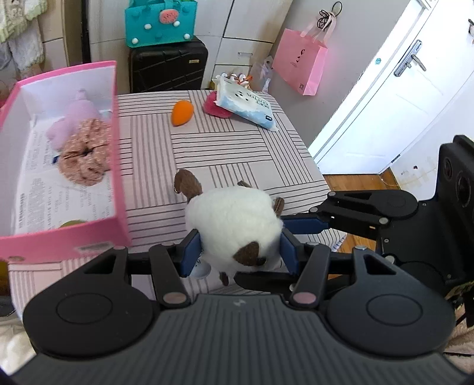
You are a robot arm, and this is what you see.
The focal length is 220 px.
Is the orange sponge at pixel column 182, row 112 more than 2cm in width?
yes
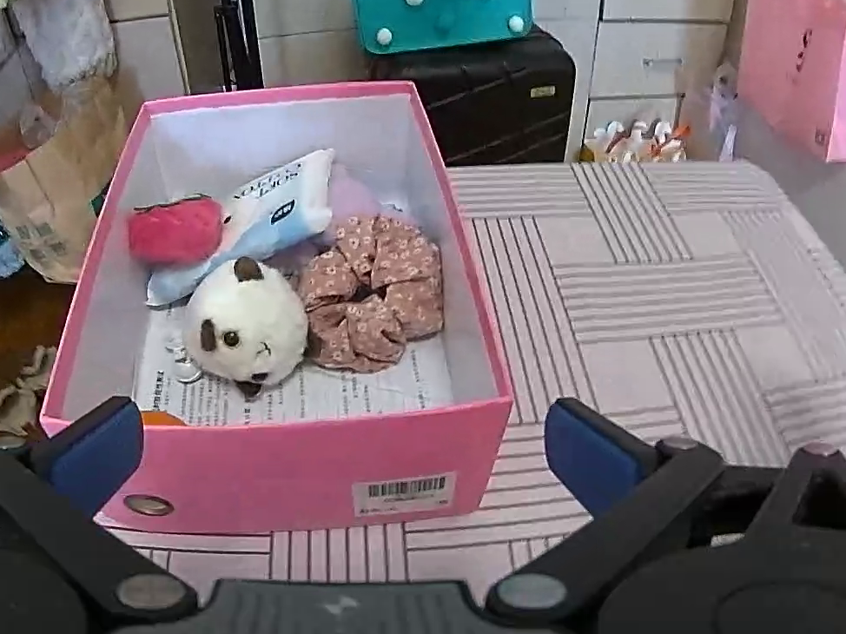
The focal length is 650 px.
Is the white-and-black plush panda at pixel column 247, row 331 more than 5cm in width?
yes
